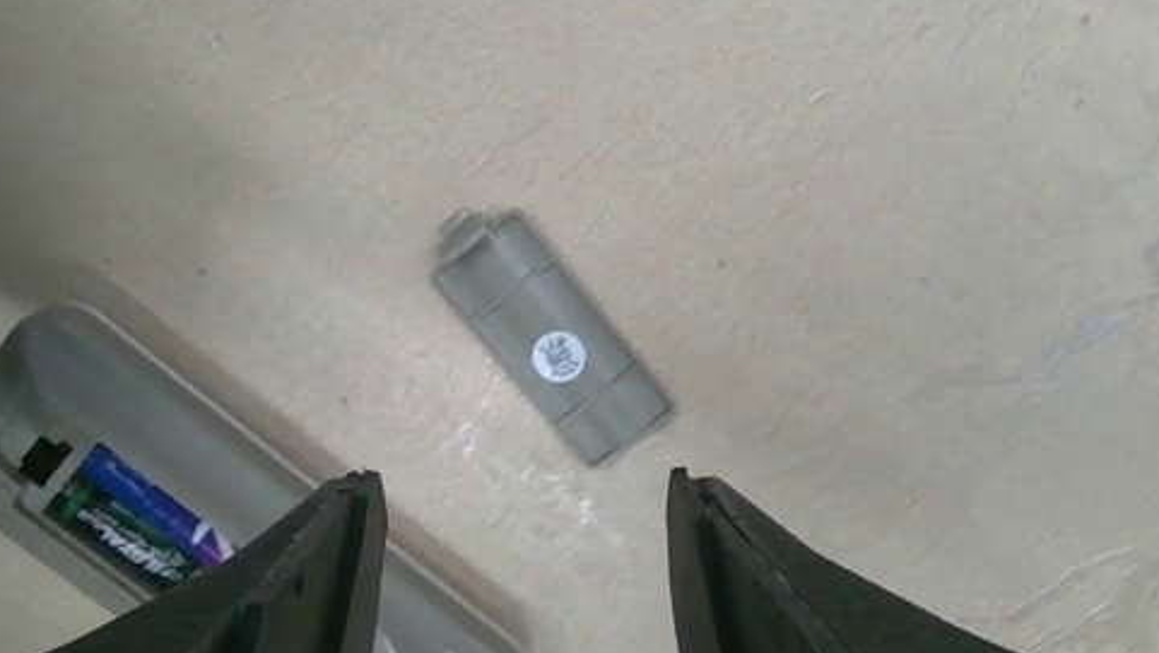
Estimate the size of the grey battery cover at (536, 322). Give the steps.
Physical span ≈ 6.1 cm
Edges: (451, 216), (633, 441)
Apparent span = sqrt((633 - 451)^2 + (441 - 216)^2) = 289 px
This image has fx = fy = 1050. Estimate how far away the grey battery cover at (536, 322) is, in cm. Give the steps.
Distance from the camera = focal length * physical span / apparent span = 1050 * 6.1 / 289 = 22.2 cm
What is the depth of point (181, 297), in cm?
22.1
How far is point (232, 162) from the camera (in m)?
0.214
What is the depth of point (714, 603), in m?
0.113
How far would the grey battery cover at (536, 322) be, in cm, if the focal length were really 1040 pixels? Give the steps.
Distance from the camera = focal length * physical span / apparent span = 1040 * 6.1 / 289 = 22.0 cm
